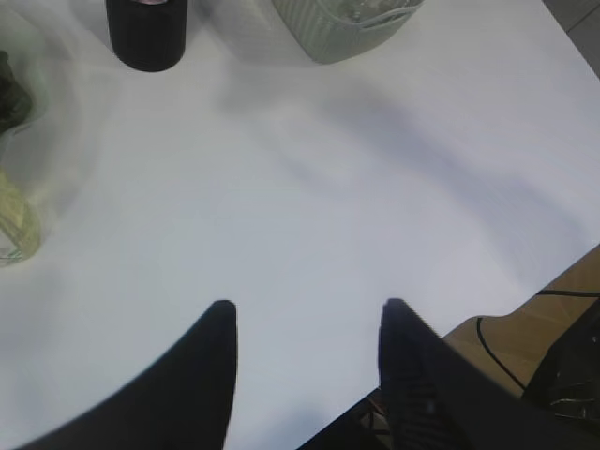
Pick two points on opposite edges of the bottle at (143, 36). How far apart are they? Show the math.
Real span ≈ 7.6 cm
Endpoints: (110, 36), (185, 36)
Span in pixels = 185 - 110 = 75 px
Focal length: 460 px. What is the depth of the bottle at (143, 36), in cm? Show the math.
Distance = focal length × real span / span in pixels = 460 × 7.6 / 75 = 46.6 cm
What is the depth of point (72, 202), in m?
0.448
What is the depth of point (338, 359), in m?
0.470
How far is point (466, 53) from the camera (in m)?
0.661
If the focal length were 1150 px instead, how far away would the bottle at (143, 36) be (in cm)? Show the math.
Distance = focal length × real span / span in pixels = 1150 × 7.6 / 75 = 116.5 cm
